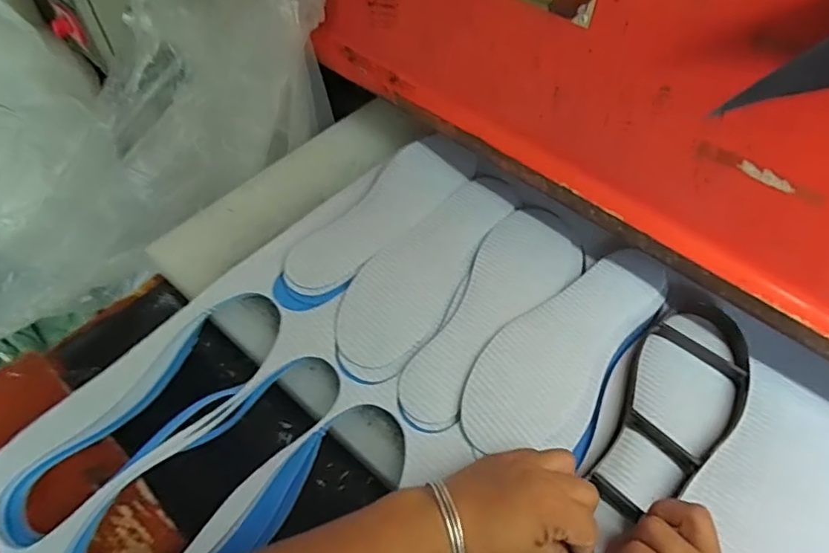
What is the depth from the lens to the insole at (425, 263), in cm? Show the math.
Edge pixels: (481, 179), (355, 367)
Actual span across the line of sight ≈ 23.3 cm
Span in the image = √((481 - 355)² + (367 - 179)²) = 226 px
Focal length ≈ 550 px
Distance from the camera = focal length · actual span / span in the image = 550 · 23.3 / 226 = 56.7 cm
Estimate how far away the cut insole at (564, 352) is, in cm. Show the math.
Edge pixels: (617, 251), (505, 450)
Actual span across the line of sight ≈ 21.1 cm
Span in the image = √((617 - 505)² + (450 - 251)²) = 228 px
Distance from the camera = focal length · actual span / span in the image = 550 · 21.1 / 228 = 50.9 cm
